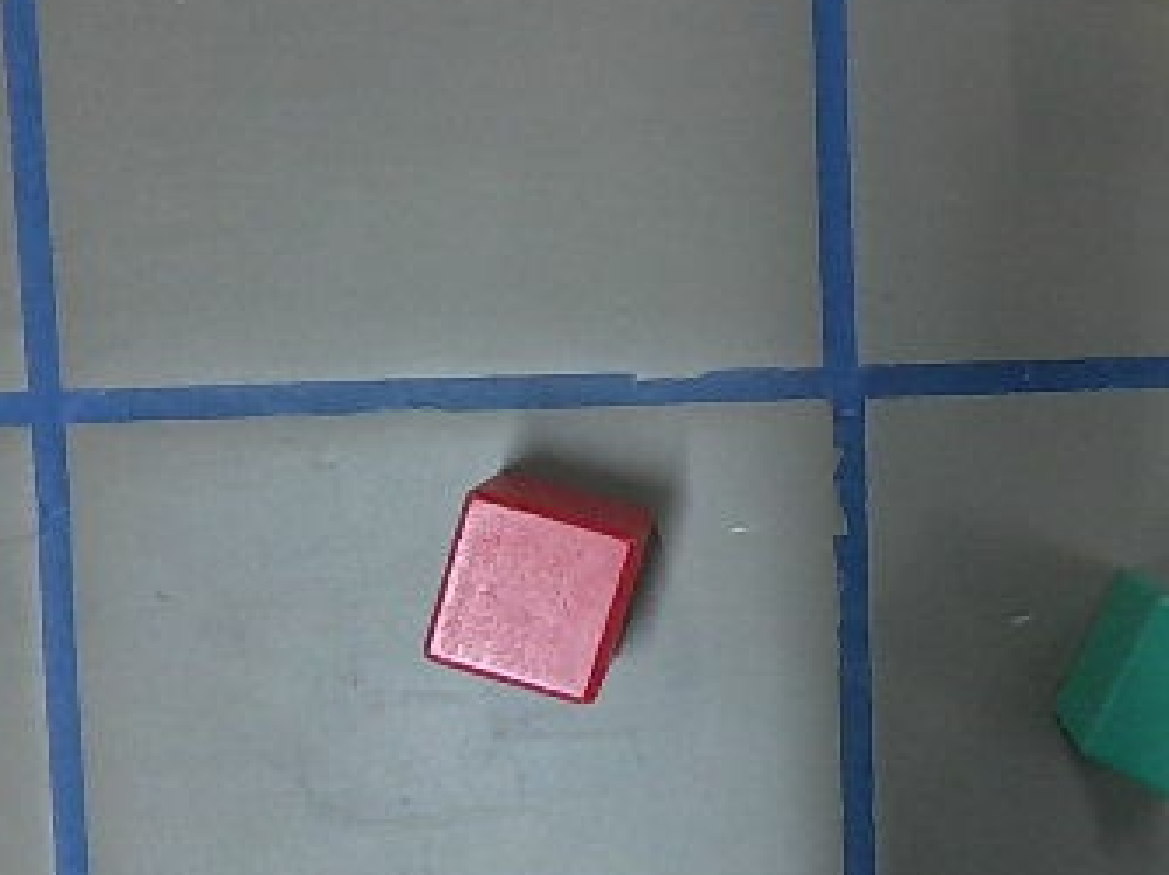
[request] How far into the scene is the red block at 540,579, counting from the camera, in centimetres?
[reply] 44.0 cm, roughly.
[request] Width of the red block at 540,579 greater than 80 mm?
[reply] nope
